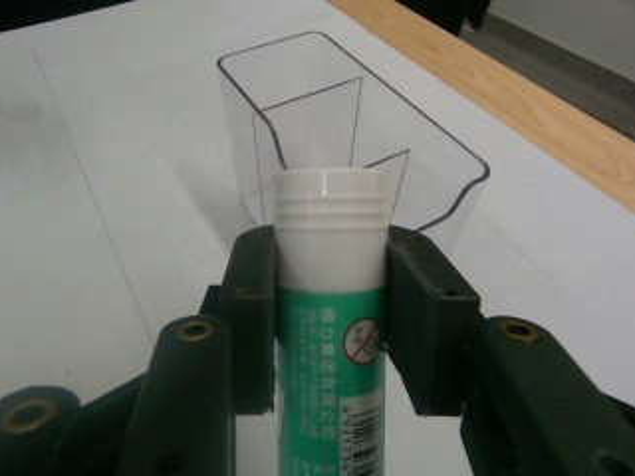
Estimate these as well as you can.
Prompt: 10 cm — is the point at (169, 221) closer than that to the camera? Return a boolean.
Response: false

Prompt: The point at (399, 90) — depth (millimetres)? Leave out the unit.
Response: 370

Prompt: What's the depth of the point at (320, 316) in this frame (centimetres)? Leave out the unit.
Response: 8.8

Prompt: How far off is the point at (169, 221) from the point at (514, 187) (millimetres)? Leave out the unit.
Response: 233

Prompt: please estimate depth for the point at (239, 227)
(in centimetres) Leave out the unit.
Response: 27.0

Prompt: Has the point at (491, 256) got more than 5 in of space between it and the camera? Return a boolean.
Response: true

